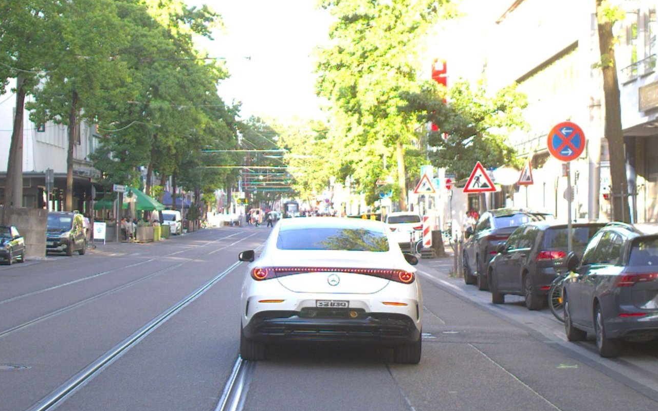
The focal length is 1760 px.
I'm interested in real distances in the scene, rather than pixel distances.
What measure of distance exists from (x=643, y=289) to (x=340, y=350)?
369cm

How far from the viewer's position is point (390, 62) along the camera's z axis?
260 feet

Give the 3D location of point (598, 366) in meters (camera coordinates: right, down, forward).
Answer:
(2.81, 1.66, 18.38)

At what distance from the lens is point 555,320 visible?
25.6m

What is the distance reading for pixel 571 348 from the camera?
2065 centimetres

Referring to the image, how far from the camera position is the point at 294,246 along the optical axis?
1714 centimetres

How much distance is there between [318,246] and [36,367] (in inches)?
117

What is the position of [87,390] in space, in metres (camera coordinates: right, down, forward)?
(-2.11, 1.60, 15.34)

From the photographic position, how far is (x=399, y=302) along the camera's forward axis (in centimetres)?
1652

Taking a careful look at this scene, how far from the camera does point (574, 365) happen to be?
18276 mm

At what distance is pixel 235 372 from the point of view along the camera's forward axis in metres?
16.6

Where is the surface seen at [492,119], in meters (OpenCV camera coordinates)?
(4.14, -2.16, 44.88)

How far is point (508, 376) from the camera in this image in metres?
16.8

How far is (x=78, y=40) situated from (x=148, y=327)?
37756 mm

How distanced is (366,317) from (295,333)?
68cm

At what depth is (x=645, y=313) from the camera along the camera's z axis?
1842 cm

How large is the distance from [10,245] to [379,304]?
134ft
